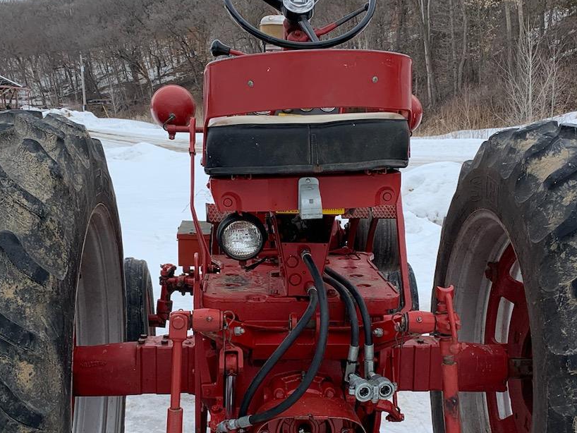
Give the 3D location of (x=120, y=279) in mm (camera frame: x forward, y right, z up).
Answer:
(3091, -667, -253)

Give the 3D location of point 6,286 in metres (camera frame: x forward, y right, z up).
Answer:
(1.90, -0.69, -0.17)

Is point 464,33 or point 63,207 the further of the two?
point 464,33

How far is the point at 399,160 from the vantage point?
6.78ft

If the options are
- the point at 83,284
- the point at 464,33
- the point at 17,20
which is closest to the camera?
the point at 83,284

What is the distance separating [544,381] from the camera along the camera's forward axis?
6.54 feet

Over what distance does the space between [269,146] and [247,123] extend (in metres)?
0.08

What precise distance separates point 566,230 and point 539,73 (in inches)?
1012

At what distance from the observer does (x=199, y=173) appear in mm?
14378

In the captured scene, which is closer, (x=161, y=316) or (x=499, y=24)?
(x=161, y=316)

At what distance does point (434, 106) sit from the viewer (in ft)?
109

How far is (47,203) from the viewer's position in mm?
2056

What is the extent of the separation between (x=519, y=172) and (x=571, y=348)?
566 millimetres

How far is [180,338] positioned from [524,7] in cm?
3218

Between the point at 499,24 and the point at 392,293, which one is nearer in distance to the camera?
the point at 392,293

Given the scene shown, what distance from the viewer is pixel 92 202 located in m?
2.44

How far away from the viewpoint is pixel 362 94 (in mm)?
2117

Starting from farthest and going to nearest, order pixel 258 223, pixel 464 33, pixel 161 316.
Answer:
pixel 464 33 > pixel 161 316 > pixel 258 223

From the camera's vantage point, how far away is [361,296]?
2364 millimetres

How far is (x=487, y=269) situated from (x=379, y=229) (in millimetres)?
1286

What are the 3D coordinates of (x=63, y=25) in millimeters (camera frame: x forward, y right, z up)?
(60741, -16968, 14269)

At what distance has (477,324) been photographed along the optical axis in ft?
10.1

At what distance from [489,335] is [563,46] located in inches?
1201
